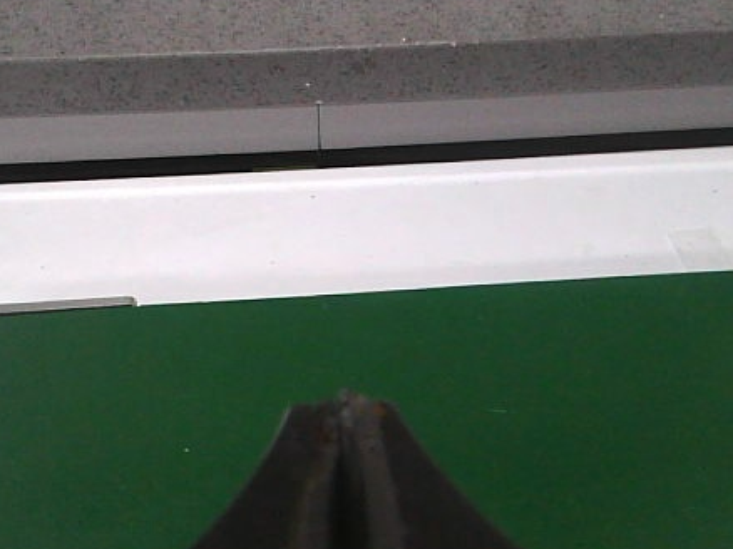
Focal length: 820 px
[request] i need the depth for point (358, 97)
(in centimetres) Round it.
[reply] 51
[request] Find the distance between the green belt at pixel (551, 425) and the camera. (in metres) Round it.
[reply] 0.35
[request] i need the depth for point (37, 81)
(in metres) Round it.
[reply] 0.48
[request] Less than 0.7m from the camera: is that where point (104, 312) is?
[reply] Yes
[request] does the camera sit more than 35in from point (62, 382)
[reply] No
